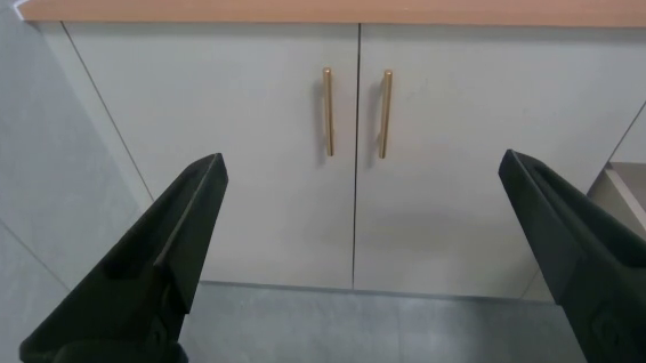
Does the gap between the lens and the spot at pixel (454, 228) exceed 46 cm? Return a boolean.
True

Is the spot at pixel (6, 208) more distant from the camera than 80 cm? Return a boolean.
False

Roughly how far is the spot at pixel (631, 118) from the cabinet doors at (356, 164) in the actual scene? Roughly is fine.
Looks like 43 cm.

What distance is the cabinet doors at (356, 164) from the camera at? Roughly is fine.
Looks like 65 cm.

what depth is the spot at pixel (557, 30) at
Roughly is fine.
That's 45 cm.

